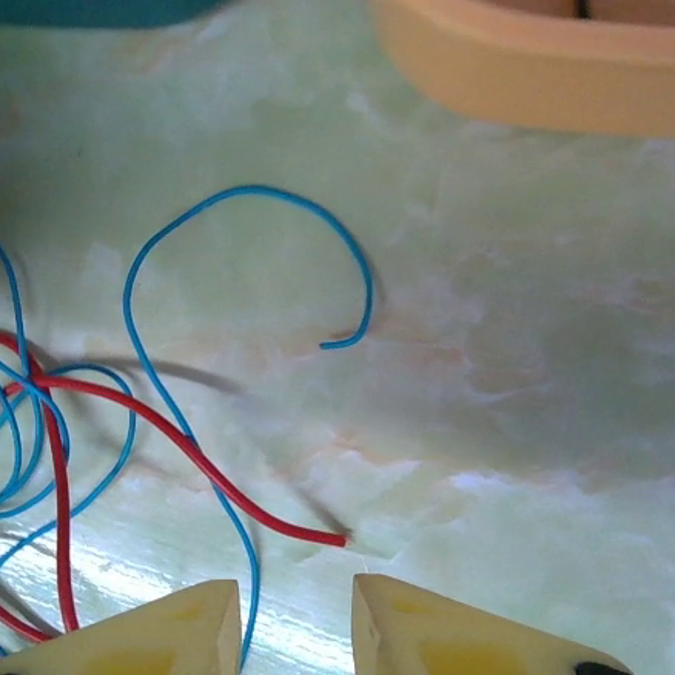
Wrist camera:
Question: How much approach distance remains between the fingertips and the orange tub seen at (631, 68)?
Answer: Roughly 4 centimeters

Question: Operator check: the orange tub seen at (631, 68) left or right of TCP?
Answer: Right

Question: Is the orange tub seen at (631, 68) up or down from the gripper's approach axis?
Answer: Up

